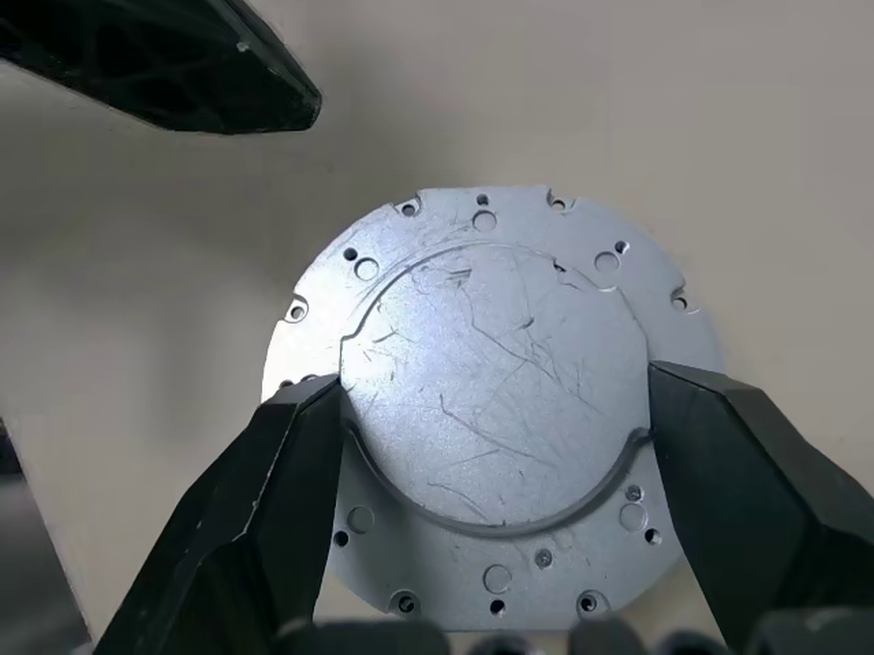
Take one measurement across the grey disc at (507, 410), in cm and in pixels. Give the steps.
True size ≈ 7.0 cm
Opposite edges: (268, 356), (647, 442)
Apparent size = √((647 − 268)² + (442 − 356)²) = 389 px
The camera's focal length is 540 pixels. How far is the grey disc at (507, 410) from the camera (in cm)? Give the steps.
Distance from the camera = focal length × true size ÷ apparent size = 540 × 7.0 ÷ 389 = 9.7 cm
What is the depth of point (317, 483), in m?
0.082
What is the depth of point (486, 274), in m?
0.100
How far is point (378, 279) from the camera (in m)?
0.102
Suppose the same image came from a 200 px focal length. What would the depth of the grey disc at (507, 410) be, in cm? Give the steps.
Distance from the camera = focal length × true size ÷ apparent size = 200 × 7.0 ÷ 389 = 3.6 cm
